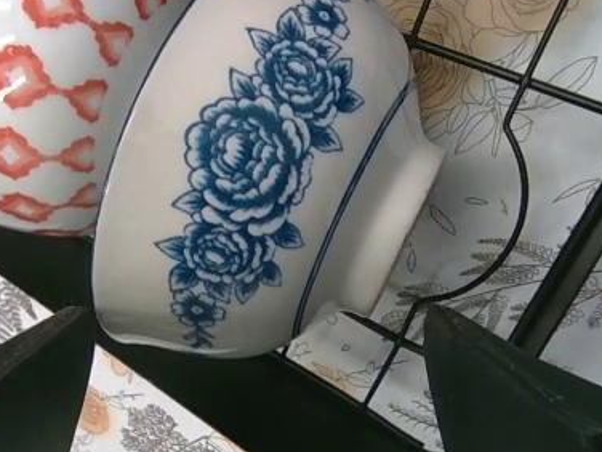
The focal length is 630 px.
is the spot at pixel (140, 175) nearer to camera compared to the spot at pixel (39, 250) yes
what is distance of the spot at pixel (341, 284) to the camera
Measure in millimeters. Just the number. 150
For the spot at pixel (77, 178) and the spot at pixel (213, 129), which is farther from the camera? spot at pixel (77, 178)
